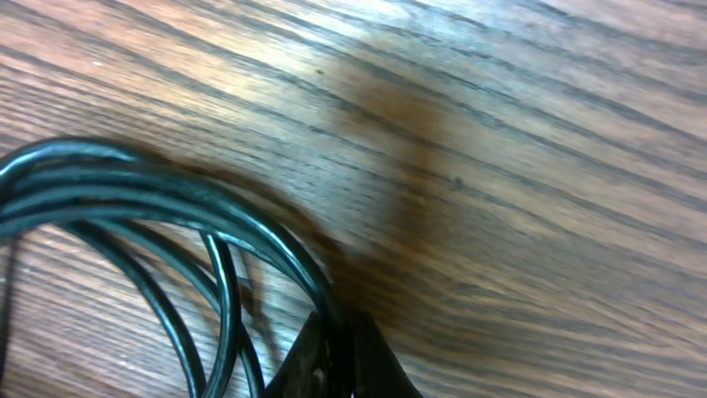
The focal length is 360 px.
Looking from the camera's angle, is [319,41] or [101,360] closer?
[319,41]

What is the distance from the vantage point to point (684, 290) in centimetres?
8.5

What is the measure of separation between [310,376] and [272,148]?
0.168 ft

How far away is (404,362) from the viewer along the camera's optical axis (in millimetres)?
96

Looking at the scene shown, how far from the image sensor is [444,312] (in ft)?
0.302

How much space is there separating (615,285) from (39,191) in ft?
0.480

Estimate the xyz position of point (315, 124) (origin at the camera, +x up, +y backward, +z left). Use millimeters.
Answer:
(17, -85, 8)

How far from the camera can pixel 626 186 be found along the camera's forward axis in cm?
8.1

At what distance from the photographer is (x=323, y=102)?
3.28 inches

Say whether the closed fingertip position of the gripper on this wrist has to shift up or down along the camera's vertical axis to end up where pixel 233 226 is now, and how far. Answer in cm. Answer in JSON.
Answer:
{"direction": "up", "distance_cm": 2.8}

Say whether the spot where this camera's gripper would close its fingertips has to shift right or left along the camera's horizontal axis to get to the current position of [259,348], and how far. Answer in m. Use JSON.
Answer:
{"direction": "left", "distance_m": 0.025}

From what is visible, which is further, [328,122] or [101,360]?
[101,360]

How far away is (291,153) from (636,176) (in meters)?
0.080

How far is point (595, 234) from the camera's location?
0.084m

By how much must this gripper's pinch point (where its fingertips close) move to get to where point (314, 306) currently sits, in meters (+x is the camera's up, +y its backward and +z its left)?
(0.006, -0.001, 0.009)

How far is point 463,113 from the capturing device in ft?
0.265

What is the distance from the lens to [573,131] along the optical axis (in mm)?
79

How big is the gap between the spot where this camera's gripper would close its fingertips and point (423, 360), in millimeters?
22

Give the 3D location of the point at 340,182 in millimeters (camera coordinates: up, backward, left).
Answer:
(3, -87, 2)

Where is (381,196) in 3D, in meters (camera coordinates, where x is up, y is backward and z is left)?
(0.000, -0.087, -0.008)

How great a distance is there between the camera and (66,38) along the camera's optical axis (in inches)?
3.38

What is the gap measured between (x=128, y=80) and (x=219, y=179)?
32 millimetres

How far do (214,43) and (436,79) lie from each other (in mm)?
52

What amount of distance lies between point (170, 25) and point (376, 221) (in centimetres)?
6.7
